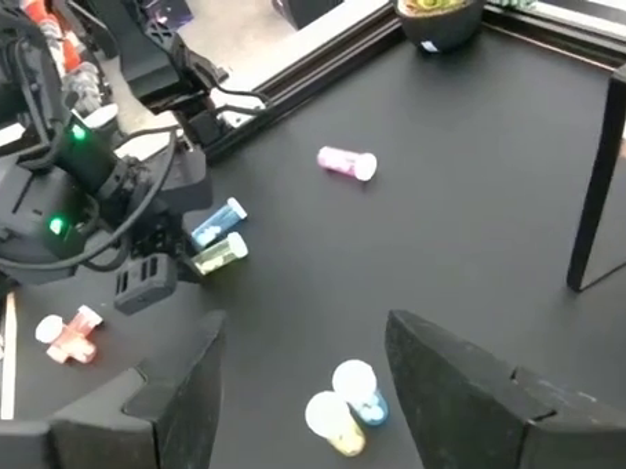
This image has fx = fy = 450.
Is the blue bottle at <217, 222> less or more of a hazard to an arm working on the right side of the view than to one on the left?
(A) more
(B) less
(B) less
If I slice the image with a vertical cut through the gripper, which piece, right or left, would contain the yellow bottle at <221, 251>?
(A) right
(B) left
(B) left
